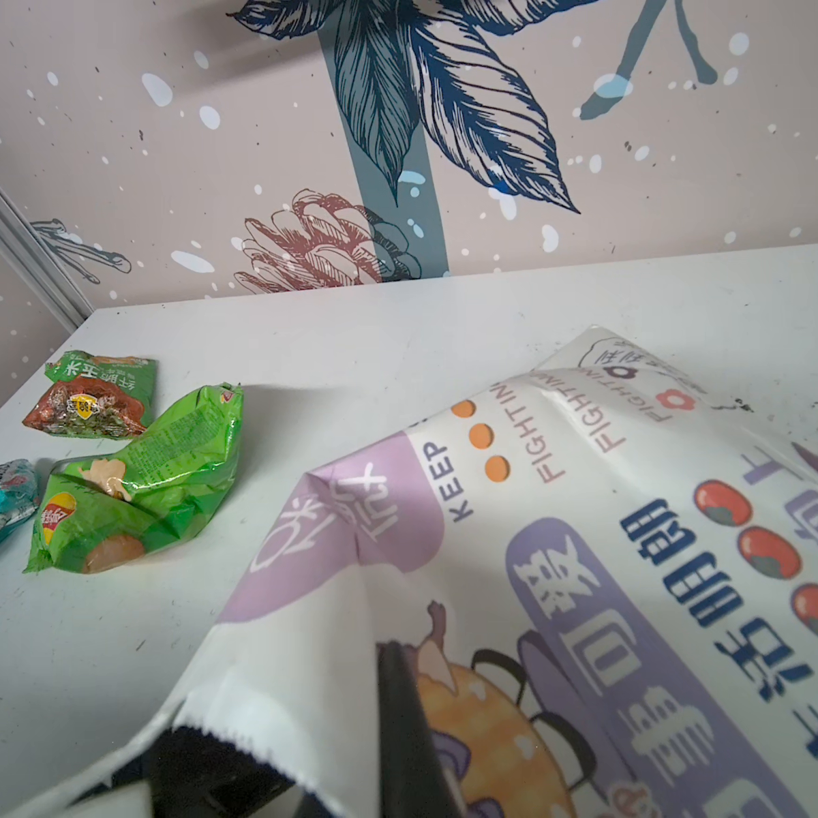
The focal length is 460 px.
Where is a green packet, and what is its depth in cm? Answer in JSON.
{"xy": [135, 501], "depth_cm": 35.7}
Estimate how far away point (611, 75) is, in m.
0.390
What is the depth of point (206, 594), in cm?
35.0
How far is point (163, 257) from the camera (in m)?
0.665
